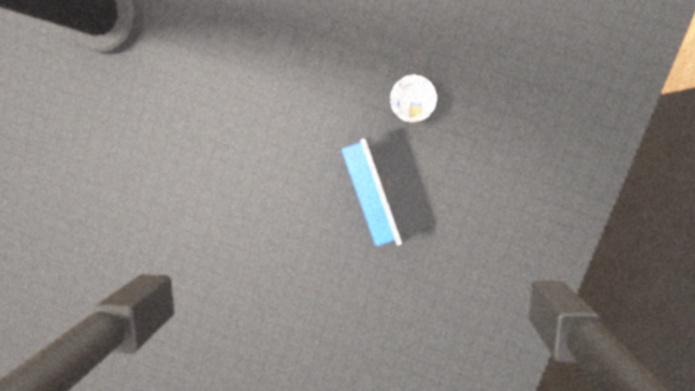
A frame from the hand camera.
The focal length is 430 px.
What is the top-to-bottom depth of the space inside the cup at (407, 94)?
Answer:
Approximately 0.029 metres
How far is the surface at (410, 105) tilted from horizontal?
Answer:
Approximately 1°
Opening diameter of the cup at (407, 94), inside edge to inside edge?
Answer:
Approximately 0.045 metres
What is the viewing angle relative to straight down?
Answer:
Approximately 12°
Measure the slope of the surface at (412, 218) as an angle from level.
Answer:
Approximately 56°
